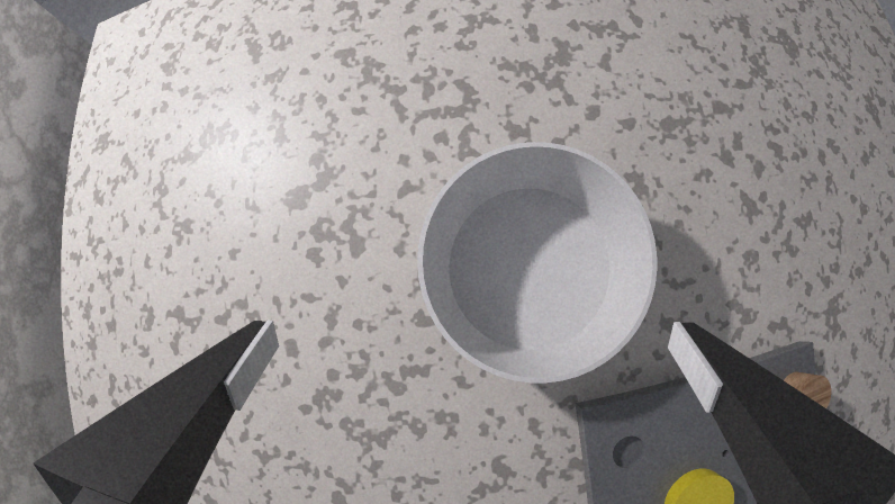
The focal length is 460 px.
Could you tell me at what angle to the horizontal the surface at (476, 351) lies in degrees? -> About 78 deg
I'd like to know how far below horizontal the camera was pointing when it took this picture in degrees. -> About 82 deg
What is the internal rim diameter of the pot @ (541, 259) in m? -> About 0.11 m
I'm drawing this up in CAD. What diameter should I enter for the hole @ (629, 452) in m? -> About 0.02 m
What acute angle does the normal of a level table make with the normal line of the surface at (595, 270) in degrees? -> About 0 deg
